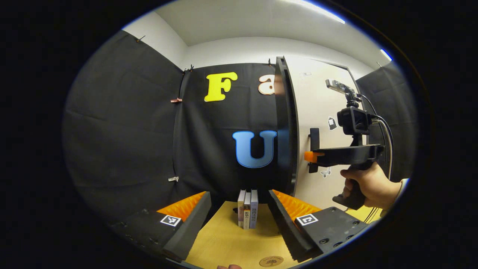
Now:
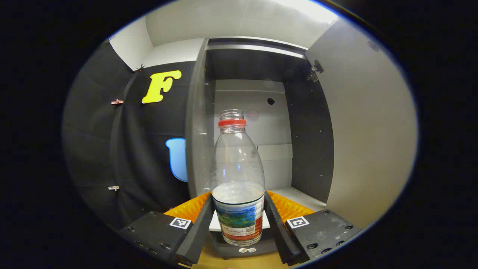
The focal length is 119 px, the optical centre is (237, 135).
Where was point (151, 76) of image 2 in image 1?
[207, 77]
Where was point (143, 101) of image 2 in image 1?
[206, 99]
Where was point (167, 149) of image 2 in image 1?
[234, 141]
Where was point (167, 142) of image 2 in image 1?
[234, 135]
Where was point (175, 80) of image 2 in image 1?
[233, 81]
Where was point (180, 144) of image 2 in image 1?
[246, 136]
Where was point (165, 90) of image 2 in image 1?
[226, 90]
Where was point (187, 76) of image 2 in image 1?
[243, 77]
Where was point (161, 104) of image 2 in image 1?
[225, 102]
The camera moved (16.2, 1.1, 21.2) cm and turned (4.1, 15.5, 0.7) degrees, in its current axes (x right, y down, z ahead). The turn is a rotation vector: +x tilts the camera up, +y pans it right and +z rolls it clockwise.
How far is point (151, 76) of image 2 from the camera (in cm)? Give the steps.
Same point in image 1: (207, 77)
Lens distortion: too large to triangulate
Depth by eye ≈ 66.5 cm
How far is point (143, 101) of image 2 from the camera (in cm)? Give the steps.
Same point in image 1: (206, 99)
Lens distortion: too large to triangulate
Depth by eye ≈ 63.1 cm
